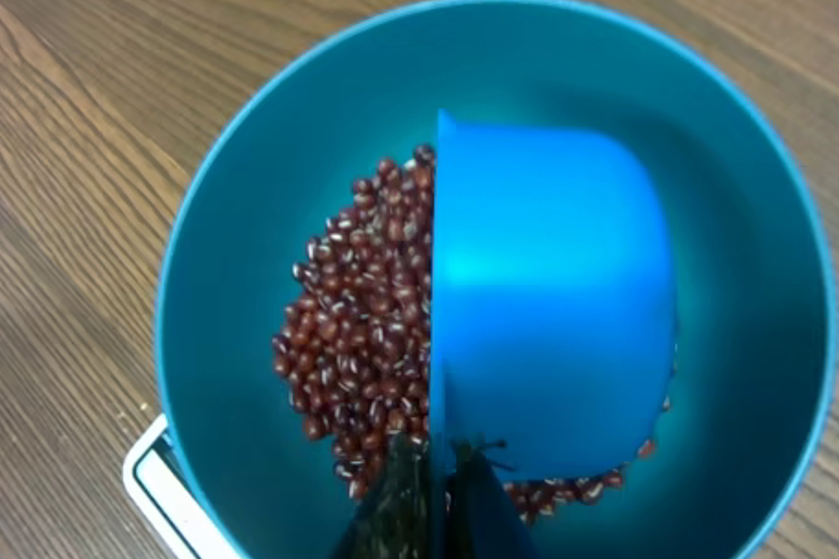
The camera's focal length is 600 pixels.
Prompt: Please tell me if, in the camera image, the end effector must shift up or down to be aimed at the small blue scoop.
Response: up

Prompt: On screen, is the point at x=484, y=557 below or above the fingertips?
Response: below

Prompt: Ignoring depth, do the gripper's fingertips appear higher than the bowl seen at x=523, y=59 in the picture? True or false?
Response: false

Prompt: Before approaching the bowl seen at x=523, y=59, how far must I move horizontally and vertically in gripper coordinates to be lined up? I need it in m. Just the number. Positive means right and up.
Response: 0.021, 0.051

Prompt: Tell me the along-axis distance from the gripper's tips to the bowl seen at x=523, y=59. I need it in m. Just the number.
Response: 0.119

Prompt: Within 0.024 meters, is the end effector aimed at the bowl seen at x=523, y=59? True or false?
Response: false

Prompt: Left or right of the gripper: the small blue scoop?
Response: right

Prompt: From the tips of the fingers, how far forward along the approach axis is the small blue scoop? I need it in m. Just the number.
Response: 0.024

